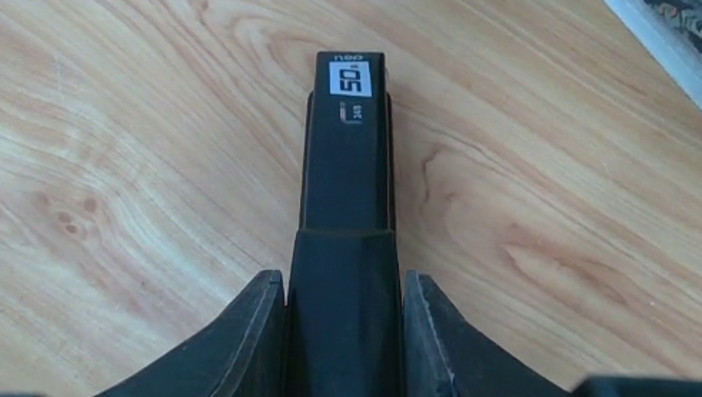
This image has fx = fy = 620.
Q: At what distance from the camera does the spot at pixel (649,242) appear? Tell me briefly.
A: Close to 9.0 inches.
Q: Camera-to-spot at pixel (506,154) range? Tell me briefly.
A: Roughly 9.3 inches from the viewpoint.
Q: What depth would a depth sensor at the camera report for the spot at pixel (338,153)? Tell me briefly.
A: That's 7.2 inches.
Q: Is the spot at pixel (596,142) less than 20 inches out from the lens? (Y/N)
A: Y
Q: Is the spot at pixel (103,27) set back farther from the camera than the spot at pixel (356,366)? (Y/N)
A: Y
Q: Depth estimate for the spot at pixel (472,136), please. Tell me briefly.
A: Maybe 9.4 inches.
